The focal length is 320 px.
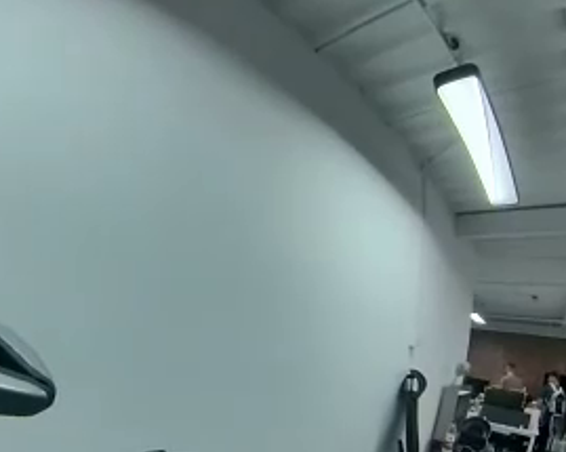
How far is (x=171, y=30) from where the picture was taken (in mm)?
970

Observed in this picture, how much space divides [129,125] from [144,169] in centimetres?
13.2

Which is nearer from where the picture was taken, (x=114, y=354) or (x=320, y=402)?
(x=114, y=354)

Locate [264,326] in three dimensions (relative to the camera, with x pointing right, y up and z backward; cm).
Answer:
(-5.6, -35.1, -109.3)

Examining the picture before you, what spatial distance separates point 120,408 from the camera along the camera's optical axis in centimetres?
66.7

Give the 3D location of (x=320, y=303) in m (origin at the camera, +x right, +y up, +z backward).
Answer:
(0.166, -0.320, -1.351)

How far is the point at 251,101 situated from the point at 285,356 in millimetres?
955

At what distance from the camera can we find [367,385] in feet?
5.346

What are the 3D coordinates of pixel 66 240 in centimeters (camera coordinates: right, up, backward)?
(-50.5, -1.7, -63.8)

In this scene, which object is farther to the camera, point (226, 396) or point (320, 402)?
point (320, 402)

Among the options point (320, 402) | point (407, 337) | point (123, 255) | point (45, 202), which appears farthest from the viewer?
point (407, 337)

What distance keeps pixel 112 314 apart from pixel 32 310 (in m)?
0.205

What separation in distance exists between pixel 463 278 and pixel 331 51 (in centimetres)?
261.5

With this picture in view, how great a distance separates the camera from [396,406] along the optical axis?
6.336 ft

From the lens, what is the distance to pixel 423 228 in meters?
2.367

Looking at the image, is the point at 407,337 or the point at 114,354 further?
the point at 407,337

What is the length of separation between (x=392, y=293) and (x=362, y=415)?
702mm

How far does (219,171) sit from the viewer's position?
1.030 metres

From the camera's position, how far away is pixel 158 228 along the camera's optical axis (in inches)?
32.91

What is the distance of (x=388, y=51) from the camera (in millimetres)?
1580

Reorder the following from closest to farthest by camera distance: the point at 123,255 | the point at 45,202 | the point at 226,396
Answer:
1. the point at 45,202
2. the point at 123,255
3. the point at 226,396

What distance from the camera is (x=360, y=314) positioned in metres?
1.593

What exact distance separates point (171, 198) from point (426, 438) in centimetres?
292.6
